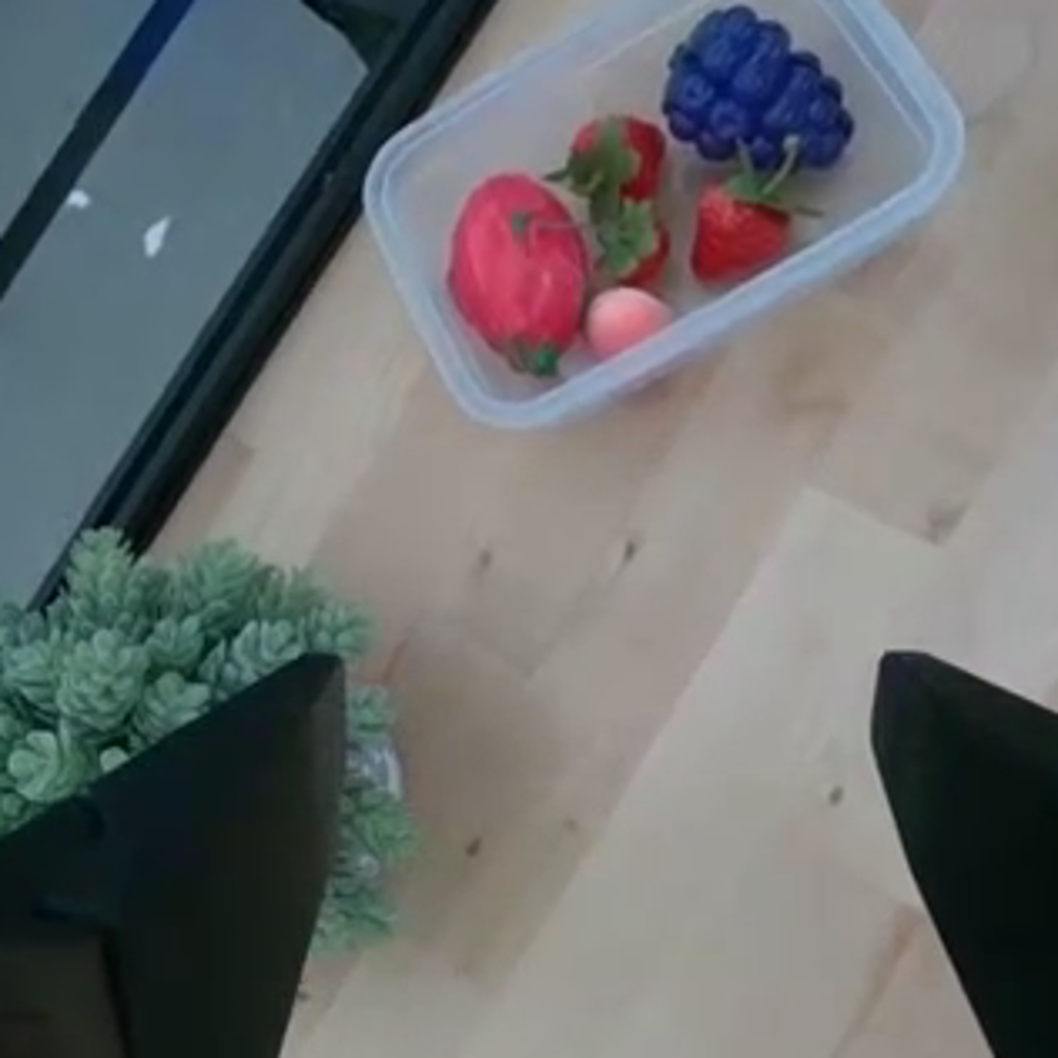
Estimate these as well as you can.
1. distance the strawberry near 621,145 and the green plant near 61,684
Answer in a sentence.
It's about 9.7 in.
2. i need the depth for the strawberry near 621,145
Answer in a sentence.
The camera is 14.5 in from the strawberry near 621,145.
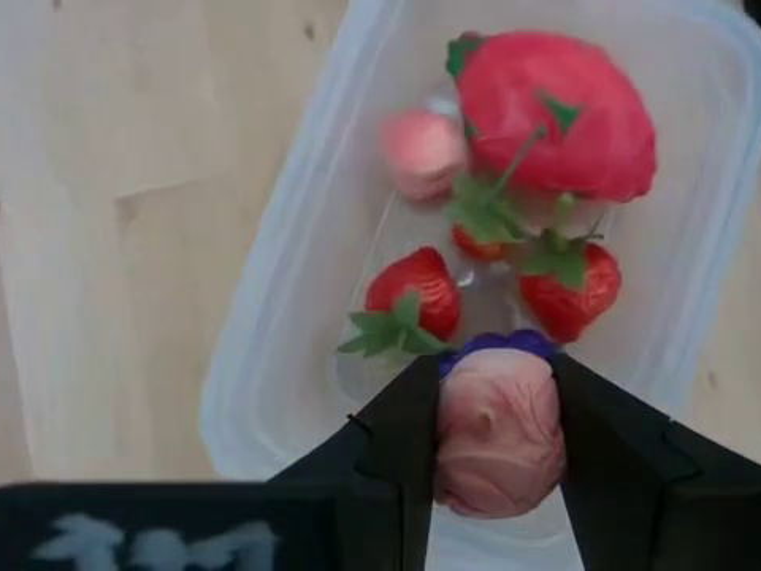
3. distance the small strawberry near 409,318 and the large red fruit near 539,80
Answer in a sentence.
It's about 3.2 in.
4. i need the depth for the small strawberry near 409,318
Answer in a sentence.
The camera is 6.2 in from the small strawberry near 409,318.
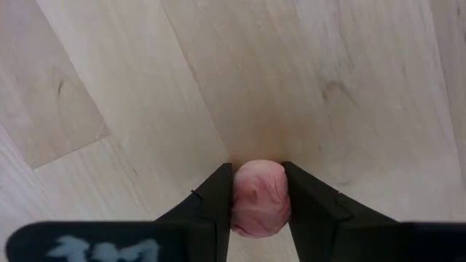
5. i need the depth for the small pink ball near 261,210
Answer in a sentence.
The camera is 3.2 in from the small pink ball near 261,210.
